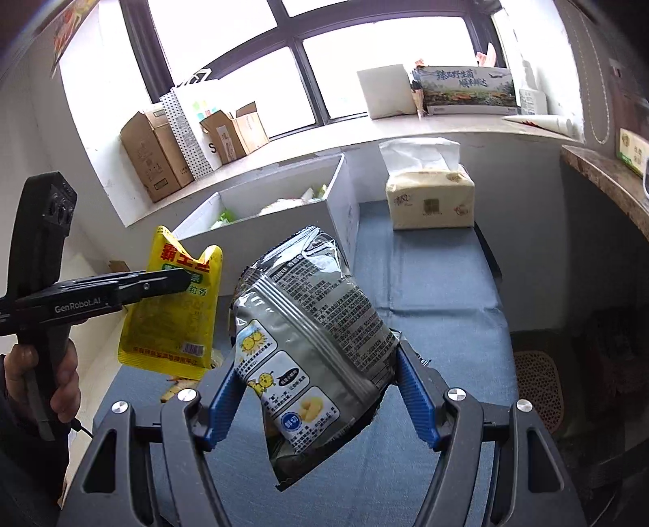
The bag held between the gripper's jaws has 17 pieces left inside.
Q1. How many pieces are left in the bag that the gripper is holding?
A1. There are 17 pieces left in it.

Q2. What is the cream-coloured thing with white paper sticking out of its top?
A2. It is a pack of tissues.

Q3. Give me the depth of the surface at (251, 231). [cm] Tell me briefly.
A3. It's about 29.8cm away.

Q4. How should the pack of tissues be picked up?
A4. Grip it gently by its sides so the soft pack isn't crushed and the tissue sticking out of the top isn't torn.

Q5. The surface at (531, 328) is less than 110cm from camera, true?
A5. Yes

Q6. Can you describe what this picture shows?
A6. A gripper holds a shiny snack bag above a blue-covered surface, with a white bin, a pack of tissues and a hand holding another gripper with a yellow packet nearby, and boxes on a windowsill behind.

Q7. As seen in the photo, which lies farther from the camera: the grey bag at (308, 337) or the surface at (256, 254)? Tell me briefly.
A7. Farther: the surface at (256, 254)

